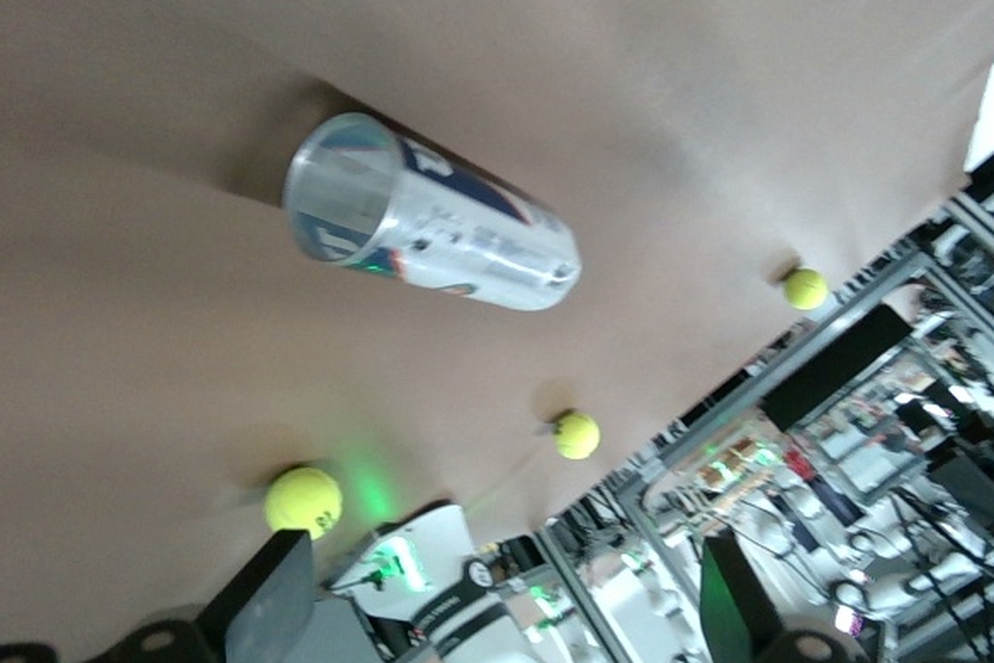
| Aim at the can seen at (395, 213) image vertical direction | Up. |
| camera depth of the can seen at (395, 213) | 0.316 metres. |
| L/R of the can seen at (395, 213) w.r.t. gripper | Left. |
